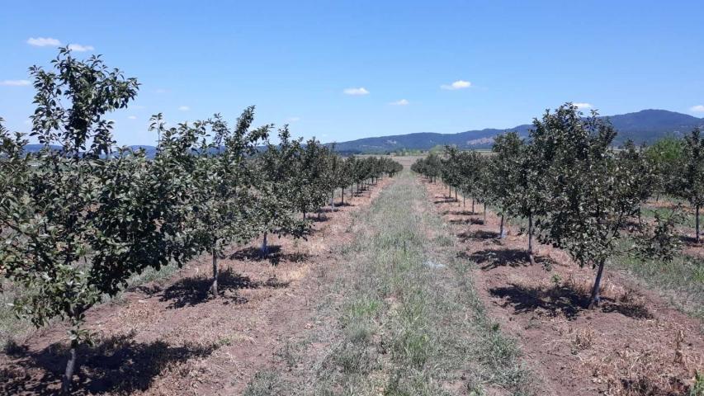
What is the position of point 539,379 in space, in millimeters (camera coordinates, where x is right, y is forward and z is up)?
(4464, 9688, -4336)

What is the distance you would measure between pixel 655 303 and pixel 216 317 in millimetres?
15177

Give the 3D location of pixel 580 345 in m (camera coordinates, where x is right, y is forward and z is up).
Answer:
(6.25, 11.11, -4.03)

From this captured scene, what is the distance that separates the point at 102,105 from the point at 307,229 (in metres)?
13.4

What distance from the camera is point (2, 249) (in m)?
6.10

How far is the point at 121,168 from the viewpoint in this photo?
7594 millimetres

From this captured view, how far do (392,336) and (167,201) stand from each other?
7199mm

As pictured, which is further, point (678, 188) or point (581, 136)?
point (678, 188)

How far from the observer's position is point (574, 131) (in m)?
16.9

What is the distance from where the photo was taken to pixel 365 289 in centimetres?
1547

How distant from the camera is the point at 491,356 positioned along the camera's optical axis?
10.6 meters

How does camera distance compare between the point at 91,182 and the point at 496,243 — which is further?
the point at 496,243

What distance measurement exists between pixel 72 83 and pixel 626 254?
23.7m

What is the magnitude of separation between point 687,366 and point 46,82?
1528 cm

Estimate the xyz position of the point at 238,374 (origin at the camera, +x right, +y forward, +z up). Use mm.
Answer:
(-2716, 9766, -4232)

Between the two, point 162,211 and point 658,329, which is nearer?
point 162,211

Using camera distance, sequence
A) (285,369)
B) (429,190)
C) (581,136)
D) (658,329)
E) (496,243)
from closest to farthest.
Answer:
(285,369) < (658,329) < (581,136) < (496,243) < (429,190)

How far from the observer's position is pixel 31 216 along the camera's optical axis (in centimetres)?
691

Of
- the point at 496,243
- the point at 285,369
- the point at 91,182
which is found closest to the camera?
the point at 91,182

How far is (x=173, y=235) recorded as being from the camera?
332 inches

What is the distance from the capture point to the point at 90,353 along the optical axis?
33.3ft

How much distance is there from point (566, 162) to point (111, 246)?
52.6ft

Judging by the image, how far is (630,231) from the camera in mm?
13797
